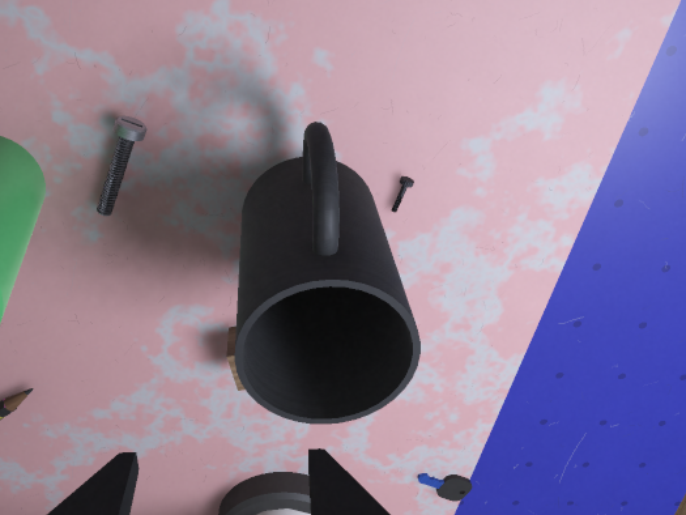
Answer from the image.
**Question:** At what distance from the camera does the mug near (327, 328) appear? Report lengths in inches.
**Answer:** Depth: 12.6 inches.

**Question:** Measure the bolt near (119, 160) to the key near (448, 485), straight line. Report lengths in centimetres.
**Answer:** Looks like 32.0 centimetres.

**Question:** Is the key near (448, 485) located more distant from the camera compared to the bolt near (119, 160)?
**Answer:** Yes.

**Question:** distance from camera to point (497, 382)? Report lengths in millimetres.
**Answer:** Depth: 426 millimetres.

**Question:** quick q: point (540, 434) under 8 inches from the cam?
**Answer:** No.

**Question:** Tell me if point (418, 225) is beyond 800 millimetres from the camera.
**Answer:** No.

